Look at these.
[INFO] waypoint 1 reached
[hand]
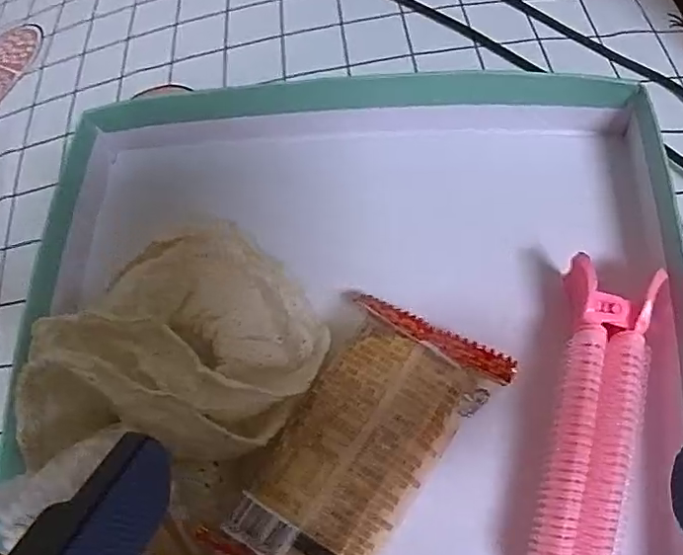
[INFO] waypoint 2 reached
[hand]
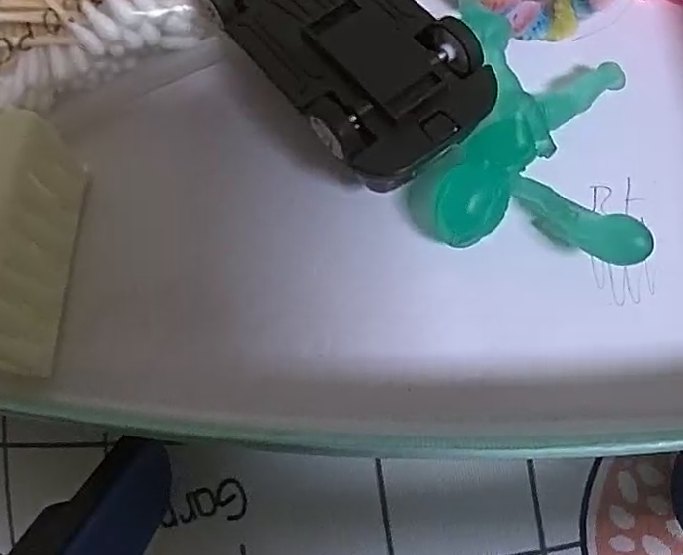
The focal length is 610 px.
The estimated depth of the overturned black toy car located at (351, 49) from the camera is 10.9 centimetres.
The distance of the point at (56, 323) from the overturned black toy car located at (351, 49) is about 8.7 centimetres.
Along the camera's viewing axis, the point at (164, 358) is 12.5 centimetres out.
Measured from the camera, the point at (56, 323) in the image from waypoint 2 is 12.8 centimetres away.
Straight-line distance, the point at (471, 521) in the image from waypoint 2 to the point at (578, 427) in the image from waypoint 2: 2.8 centimetres.
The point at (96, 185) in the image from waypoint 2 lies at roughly 14.0 centimetres from the camera.
